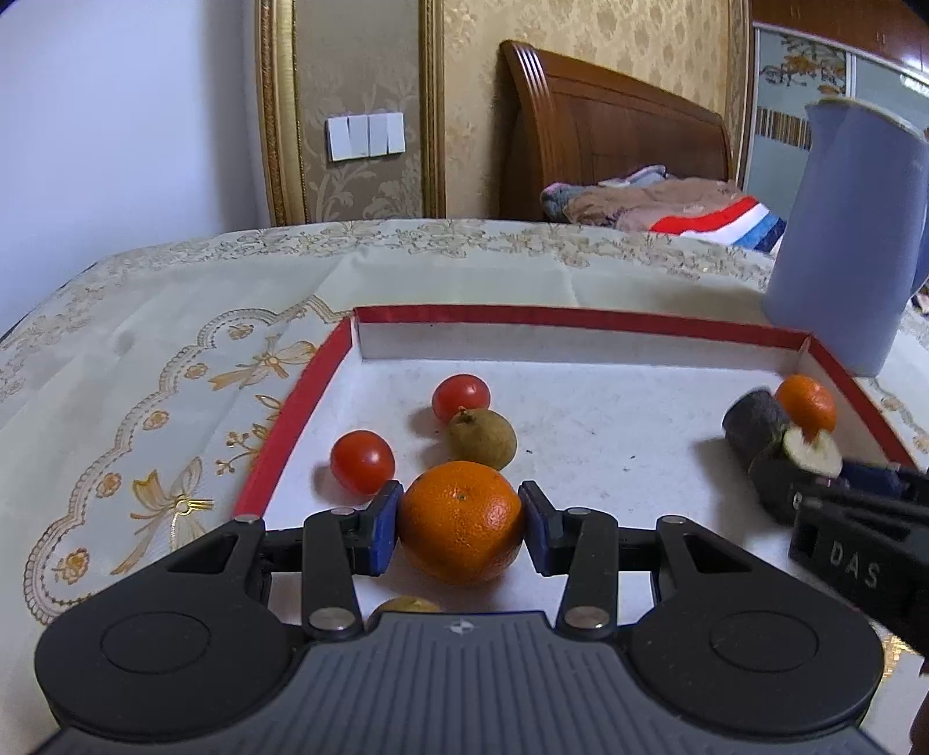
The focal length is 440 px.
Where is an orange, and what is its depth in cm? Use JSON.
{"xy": [459, 514], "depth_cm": 12.3}
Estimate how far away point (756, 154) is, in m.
2.48
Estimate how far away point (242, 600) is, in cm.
6.0
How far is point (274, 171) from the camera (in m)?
0.68
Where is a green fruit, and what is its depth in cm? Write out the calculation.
Pixel: (482, 436)
Opposite edges: (448, 427), (516, 446)
Apparent size = sqrt((516 - 448)^2 + (446 - 427)^2) = 71 px
Actual size ≈ 3.0 cm
Distance from the camera = focal length * actual size / apparent size = 440 * 3.0 / 71 = 18.6 cm
